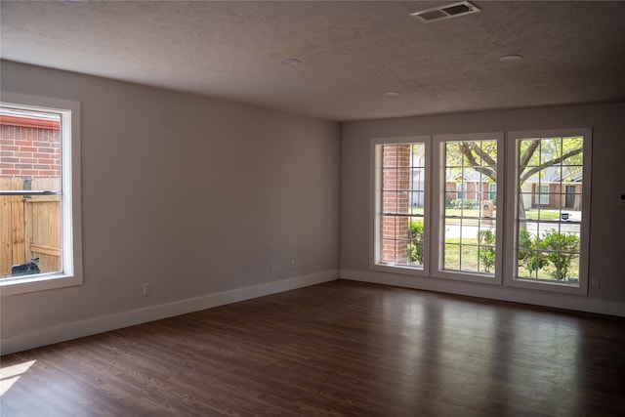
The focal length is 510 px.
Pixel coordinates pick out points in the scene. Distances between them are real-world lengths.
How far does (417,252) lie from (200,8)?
5.44m

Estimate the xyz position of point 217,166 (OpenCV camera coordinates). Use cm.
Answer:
(-113, -50, 607)

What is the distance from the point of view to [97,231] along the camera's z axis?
4.89m

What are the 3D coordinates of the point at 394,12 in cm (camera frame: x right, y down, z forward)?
(47, -114, 297)

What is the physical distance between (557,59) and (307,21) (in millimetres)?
2115

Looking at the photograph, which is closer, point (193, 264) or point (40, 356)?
point (40, 356)

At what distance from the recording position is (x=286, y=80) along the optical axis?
4887 millimetres

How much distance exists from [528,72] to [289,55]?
213 centimetres

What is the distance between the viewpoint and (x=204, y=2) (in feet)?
9.29

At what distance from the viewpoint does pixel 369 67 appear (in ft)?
14.2

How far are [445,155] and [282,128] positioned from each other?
7.58 ft

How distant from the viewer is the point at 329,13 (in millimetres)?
2992

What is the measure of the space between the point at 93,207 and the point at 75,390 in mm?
1858

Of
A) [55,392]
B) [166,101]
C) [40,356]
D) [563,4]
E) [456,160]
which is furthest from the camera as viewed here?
[456,160]

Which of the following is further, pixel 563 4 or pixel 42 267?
pixel 42 267

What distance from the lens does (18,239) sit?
14.6ft

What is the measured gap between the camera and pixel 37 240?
4.59 meters

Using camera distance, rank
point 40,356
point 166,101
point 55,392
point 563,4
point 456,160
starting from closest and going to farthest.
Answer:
point 563,4 < point 55,392 < point 40,356 < point 166,101 < point 456,160

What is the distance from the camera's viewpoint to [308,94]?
18.4 feet

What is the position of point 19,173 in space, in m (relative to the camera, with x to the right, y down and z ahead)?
(-2.55, -0.31, 4.44)

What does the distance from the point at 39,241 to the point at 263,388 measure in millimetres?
2508

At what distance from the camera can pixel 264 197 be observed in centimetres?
674

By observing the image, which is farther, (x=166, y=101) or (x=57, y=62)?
(x=166, y=101)
